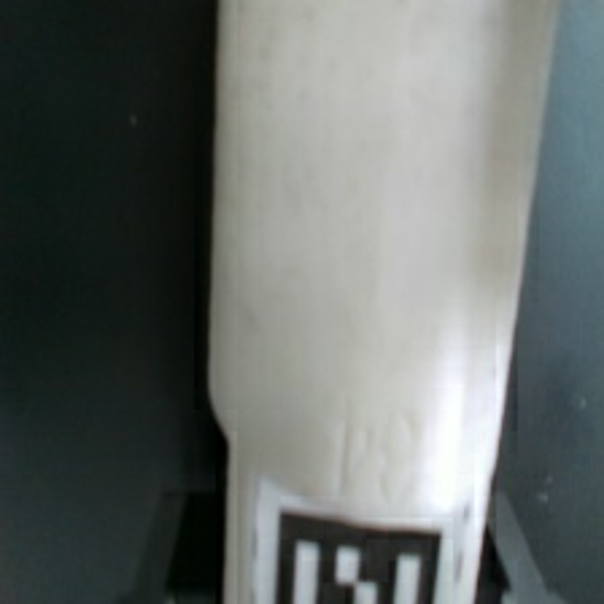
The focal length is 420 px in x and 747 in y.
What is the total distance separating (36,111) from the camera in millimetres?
71

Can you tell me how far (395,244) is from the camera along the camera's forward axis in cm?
5.4

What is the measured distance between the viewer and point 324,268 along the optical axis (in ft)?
0.181

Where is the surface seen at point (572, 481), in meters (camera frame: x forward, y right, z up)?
(0.105, 0.065, -0.025)

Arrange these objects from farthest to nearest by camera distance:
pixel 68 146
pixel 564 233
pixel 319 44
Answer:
pixel 564 233 → pixel 68 146 → pixel 319 44

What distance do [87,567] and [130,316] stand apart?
0.031 m

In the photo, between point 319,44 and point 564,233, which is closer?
point 319,44

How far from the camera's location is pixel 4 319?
0.076 metres

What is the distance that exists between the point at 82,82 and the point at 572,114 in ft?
0.311

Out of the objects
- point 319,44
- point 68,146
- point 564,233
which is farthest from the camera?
point 564,233

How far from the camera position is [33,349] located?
7.8 cm

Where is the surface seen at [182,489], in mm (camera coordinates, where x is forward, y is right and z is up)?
(86, -25, -22)

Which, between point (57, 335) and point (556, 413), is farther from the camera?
point (556, 413)

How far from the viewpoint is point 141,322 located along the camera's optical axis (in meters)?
0.080

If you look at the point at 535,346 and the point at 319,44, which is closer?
the point at 319,44

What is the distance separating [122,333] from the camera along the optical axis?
8.0cm

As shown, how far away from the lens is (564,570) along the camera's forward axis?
0.359ft

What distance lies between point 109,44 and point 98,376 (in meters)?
0.034

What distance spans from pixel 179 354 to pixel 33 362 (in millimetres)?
26

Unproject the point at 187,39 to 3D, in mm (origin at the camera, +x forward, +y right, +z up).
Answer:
(74, -20, 25)

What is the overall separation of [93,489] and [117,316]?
21 mm

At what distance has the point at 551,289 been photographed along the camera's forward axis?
3.74 inches
